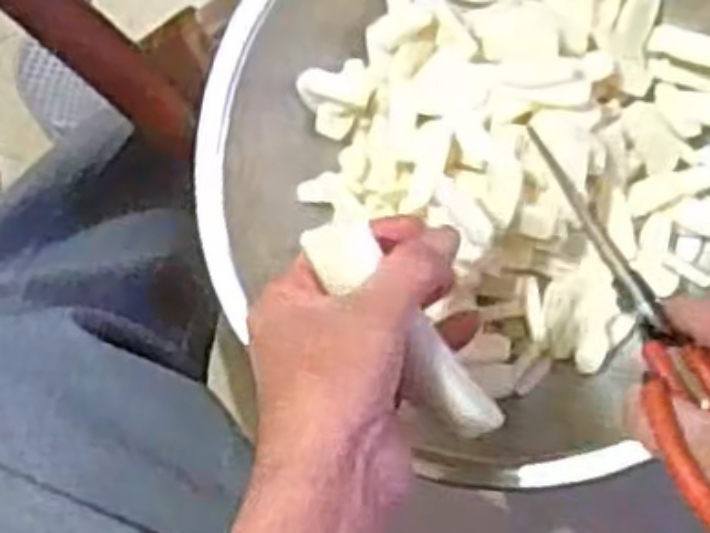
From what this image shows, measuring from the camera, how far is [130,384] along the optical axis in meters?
0.56

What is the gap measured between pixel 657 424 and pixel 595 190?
0.24 meters

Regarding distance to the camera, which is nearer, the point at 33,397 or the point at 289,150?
the point at 33,397

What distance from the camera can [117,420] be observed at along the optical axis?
53.9 centimetres

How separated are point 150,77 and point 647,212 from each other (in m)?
0.28

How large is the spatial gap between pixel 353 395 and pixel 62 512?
0.449 feet

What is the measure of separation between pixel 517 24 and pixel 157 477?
319 mm

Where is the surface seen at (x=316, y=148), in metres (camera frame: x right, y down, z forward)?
(-0.022, -0.070, 0.715)

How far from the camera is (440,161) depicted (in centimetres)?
64.6

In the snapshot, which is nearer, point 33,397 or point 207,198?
point 33,397

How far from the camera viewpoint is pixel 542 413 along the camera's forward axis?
0.70 m

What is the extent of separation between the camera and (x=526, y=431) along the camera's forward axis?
2.303 feet

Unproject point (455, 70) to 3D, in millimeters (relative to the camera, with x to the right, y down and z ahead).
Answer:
(56, -109, 664)

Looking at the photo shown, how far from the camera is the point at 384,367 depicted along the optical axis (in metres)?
0.48

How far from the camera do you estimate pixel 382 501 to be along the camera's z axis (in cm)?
47.2

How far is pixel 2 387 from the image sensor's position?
52.4 cm

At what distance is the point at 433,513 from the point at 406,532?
0.03 meters

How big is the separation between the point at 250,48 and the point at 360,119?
7.7 cm

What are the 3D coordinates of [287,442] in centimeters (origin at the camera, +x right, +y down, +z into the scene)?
(-2.6, 6.8, 45.8)

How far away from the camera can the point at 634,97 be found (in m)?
0.66
